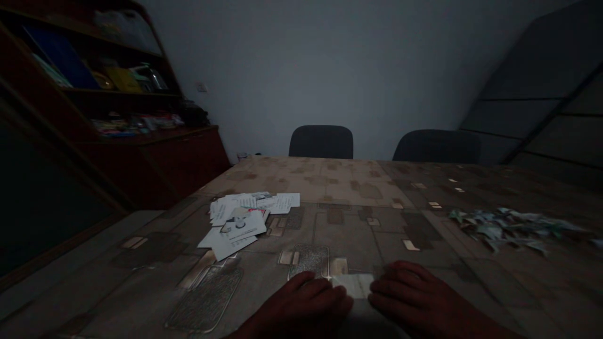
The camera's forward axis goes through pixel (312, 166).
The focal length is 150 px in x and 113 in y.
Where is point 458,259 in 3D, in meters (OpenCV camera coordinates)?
(0.256, 0.217, 0.261)

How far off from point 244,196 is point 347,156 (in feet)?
2.233

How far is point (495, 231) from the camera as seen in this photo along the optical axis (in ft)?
1.018

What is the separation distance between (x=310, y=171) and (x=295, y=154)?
395 millimetres

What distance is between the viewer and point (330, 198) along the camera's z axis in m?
0.431

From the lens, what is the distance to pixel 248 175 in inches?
22.25

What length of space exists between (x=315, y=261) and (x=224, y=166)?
4.276ft

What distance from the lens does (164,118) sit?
1229mm

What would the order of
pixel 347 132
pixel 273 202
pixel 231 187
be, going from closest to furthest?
1. pixel 273 202
2. pixel 231 187
3. pixel 347 132

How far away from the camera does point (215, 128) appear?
1563mm

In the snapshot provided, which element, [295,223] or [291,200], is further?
[291,200]

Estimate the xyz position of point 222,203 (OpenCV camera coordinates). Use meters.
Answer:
(-0.235, 0.123, 0.384)

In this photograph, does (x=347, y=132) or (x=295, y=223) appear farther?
(x=347, y=132)

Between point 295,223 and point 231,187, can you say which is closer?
point 295,223

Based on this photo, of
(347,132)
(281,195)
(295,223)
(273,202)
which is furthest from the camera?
(347,132)

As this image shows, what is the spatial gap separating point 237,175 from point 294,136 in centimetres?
50.8

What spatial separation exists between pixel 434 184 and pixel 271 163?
626 millimetres

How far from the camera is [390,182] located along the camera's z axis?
515 millimetres

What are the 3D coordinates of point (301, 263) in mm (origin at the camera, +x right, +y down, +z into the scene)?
(-20, 220, 255)

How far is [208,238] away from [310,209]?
0.737 ft

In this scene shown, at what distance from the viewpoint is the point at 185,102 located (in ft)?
4.483

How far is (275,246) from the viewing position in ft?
0.938

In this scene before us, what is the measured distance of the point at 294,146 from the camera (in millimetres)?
954
